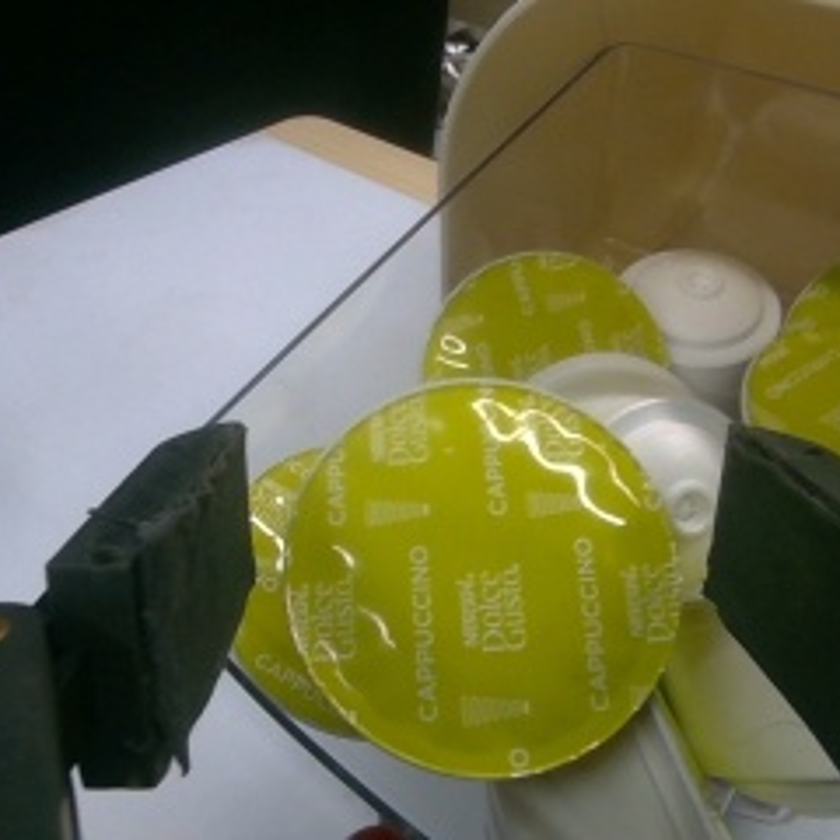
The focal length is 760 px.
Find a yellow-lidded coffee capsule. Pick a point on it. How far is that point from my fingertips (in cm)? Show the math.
Where the fingertips would meet: at (472, 464), depth ~ 11.2 cm
Yellow-lidded coffee capsule: at (481, 568), depth ~ 10.1 cm
Ahead = object depth - fingertip depth = 10.1 - 11.2 = -1.1 cm
Right of the fingertips ~ 0.0 cm
Down from the fingertips ~ 1.3 cm
Total distance = sqrt(ahead**2 + right**2 + down**2) = sqrt((-1.1)**2 + 0.0**2 + 1.3**2) = 1.7 cm
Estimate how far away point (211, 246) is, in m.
0.43
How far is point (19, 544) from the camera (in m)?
0.29
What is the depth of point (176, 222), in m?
0.45
